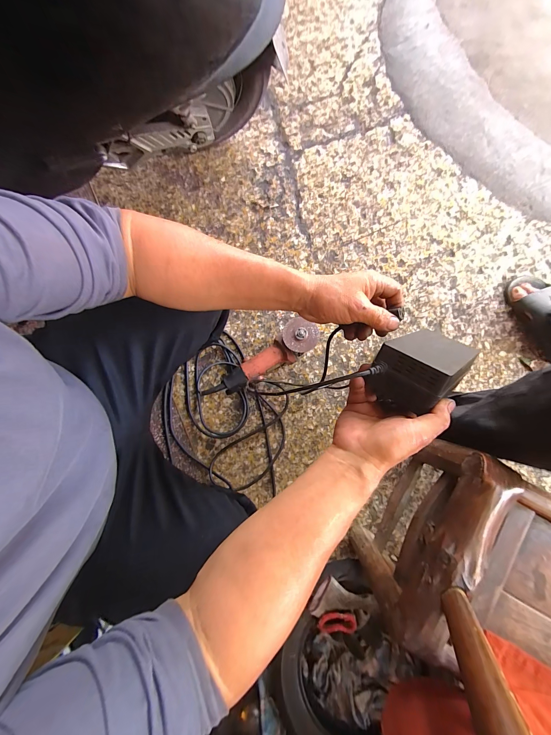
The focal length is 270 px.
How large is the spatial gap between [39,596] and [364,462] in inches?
10.99

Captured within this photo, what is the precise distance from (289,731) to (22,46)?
4.195ft

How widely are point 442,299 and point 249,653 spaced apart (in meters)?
0.804

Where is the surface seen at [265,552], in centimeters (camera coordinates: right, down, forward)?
(-0.9, 17.1, 24.8)

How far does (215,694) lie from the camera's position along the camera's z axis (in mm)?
204

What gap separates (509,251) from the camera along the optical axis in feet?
2.402

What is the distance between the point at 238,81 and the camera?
2.060 feet

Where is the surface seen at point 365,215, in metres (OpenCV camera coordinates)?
(0.259, -0.437, 0.774)

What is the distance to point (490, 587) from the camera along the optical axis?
34.5 cm

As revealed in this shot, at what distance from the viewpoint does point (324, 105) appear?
841mm

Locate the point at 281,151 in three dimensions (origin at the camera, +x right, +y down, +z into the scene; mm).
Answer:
(19, -668, 832)

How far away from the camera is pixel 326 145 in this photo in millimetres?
827

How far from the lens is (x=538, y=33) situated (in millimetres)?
924

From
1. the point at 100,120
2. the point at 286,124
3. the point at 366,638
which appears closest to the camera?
the point at 100,120

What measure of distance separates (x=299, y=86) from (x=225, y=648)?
4.283ft

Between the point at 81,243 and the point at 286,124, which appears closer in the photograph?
the point at 81,243

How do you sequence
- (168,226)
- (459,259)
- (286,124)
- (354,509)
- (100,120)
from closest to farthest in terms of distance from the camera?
1. (354,509)
2. (168,226)
3. (100,120)
4. (459,259)
5. (286,124)

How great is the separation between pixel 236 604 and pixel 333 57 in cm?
136.2

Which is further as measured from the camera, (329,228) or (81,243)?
(329,228)

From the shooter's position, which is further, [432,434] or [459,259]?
[459,259]

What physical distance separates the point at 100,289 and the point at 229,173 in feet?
2.518

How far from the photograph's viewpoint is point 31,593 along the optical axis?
186 mm

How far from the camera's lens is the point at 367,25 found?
0.889 meters
